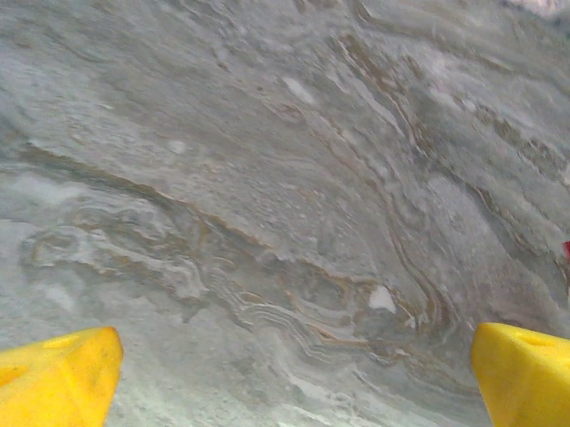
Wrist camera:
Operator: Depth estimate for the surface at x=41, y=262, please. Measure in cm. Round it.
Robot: That's 19 cm.
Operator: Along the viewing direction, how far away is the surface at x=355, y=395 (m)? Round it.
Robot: Around 0.22 m.
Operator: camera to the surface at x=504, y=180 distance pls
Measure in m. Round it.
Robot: That's 0.33 m.
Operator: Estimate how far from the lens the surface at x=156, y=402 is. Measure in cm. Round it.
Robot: It's roughly 19 cm from the lens.
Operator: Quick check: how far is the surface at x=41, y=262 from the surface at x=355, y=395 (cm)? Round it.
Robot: About 20 cm.
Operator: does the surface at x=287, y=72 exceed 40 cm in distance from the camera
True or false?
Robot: false
